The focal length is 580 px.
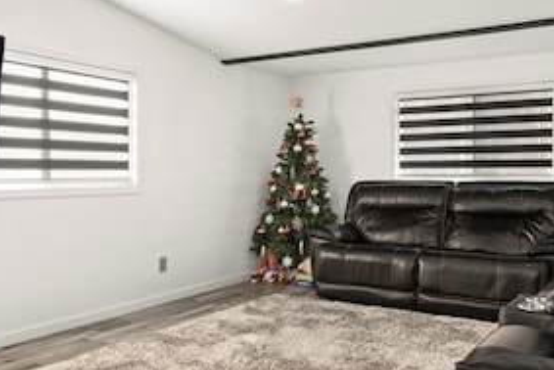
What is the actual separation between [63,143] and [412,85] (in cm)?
341

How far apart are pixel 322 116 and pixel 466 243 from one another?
7.95ft

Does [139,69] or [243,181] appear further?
[243,181]

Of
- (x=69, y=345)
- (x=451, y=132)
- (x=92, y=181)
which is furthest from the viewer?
(x=451, y=132)

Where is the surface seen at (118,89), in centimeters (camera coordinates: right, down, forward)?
(-131, -80, 491)

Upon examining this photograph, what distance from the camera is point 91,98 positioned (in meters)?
4.70

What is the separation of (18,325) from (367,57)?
384 centimetres

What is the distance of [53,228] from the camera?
4.33 metres

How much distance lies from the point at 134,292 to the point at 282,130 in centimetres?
263

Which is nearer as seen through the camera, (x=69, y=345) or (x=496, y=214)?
(x=69, y=345)

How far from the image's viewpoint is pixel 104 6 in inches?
184

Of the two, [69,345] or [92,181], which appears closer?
[69,345]

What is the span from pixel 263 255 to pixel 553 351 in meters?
4.32

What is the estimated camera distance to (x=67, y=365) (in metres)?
3.47

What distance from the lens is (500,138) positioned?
5439 millimetres

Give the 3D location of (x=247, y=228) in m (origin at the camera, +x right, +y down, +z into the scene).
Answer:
(-0.30, 0.46, 6.17)

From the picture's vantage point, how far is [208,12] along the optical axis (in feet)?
15.5

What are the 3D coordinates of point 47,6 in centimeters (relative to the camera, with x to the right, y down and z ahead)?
(-163, -128, 426)

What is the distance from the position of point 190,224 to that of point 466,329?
268cm

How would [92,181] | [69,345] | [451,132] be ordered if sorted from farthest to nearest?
[451,132], [92,181], [69,345]

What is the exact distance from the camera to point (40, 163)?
439cm

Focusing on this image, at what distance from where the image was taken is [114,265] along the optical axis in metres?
4.75

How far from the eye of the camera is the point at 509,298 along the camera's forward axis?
4210 mm
